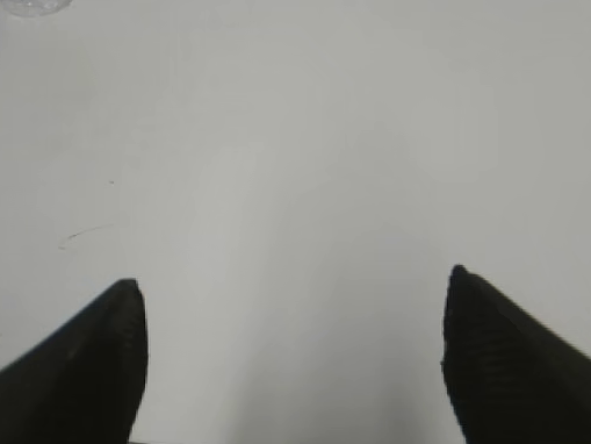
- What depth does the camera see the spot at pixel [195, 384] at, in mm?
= 330
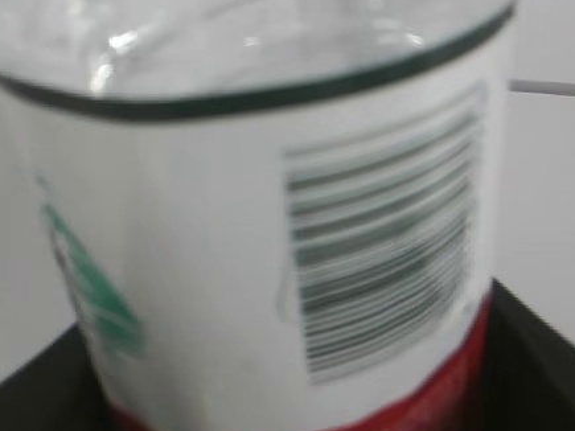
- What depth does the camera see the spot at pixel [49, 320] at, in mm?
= 227
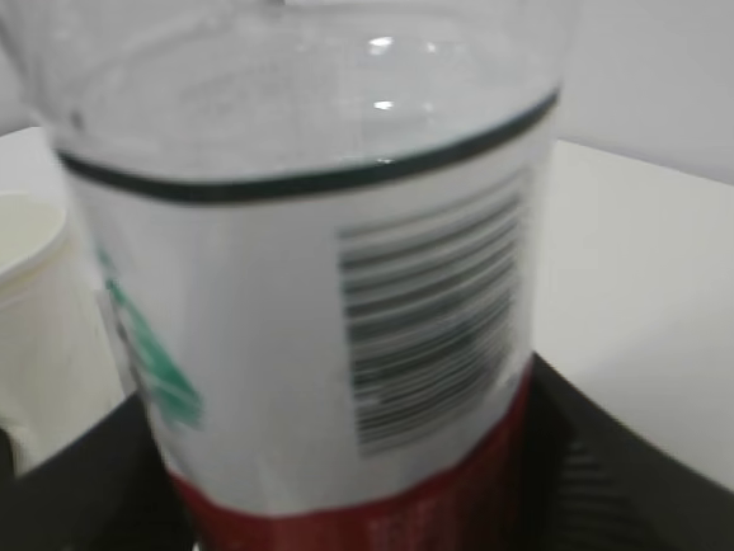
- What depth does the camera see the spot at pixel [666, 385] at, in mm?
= 206
